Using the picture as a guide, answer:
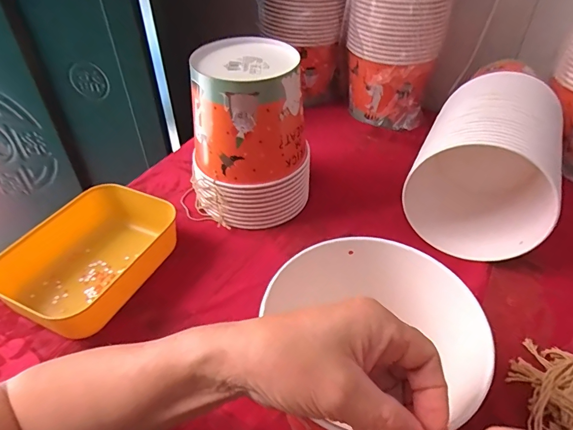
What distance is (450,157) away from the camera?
55.1 cm

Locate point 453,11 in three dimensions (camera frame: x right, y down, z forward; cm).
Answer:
(29.2, -35.5, 68.0)

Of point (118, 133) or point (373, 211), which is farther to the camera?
point (118, 133)

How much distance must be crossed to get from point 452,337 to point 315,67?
0.604m

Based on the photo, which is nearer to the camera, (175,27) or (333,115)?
(175,27)

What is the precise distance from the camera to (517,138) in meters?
0.416

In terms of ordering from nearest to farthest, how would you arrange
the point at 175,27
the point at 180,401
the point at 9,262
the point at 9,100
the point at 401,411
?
the point at 401,411
the point at 180,401
the point at 9,262
the point at 175,27
the point at 9,100

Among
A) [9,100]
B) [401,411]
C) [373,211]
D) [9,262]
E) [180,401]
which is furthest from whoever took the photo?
[9,100]

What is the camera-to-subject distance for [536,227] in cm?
44.9

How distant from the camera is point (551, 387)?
364mm

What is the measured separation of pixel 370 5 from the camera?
0.618 metres

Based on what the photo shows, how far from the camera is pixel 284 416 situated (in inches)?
14.06

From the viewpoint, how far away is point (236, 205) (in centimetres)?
52.9

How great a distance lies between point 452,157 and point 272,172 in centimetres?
25.8

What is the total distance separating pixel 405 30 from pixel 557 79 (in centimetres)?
24.6

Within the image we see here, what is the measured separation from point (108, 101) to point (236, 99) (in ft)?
1.375

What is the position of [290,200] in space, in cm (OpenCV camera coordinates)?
(0.5, -2.0, 54.9)

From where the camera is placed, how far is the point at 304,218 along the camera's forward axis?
22.83 inches

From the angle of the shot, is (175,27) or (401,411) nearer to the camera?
(401,411)

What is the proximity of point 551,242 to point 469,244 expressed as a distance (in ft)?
0.359

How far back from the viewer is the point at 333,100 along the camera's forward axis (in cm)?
80.3

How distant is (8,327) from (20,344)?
1.30 inches

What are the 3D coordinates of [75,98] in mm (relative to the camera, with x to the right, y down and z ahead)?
(-387, -214, 717)
